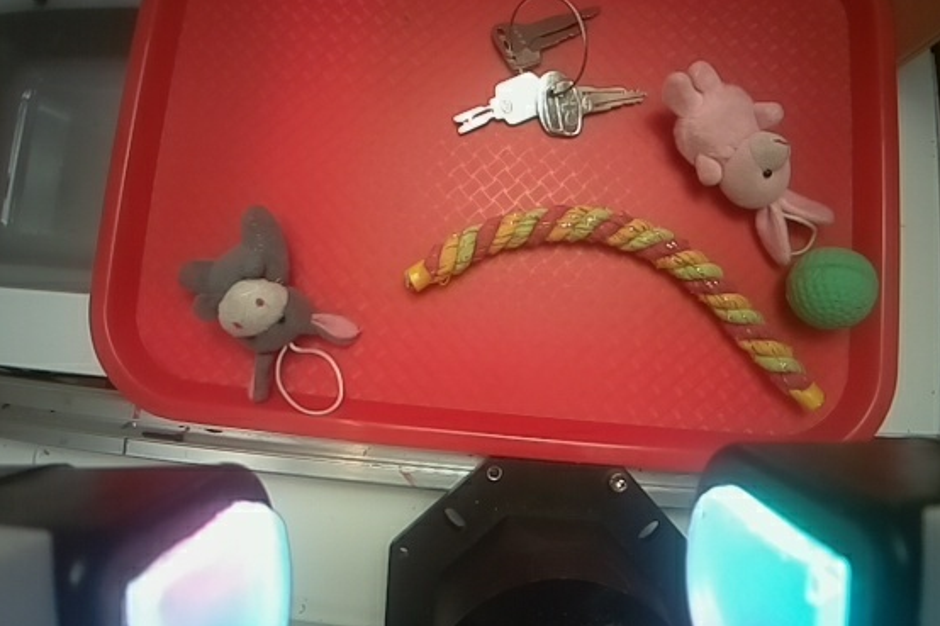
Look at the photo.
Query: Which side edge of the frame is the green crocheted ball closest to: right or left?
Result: right
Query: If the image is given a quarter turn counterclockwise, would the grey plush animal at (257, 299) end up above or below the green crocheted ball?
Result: below
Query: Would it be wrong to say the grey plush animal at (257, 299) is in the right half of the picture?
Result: yes
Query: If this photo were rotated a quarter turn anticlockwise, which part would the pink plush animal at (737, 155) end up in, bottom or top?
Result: top
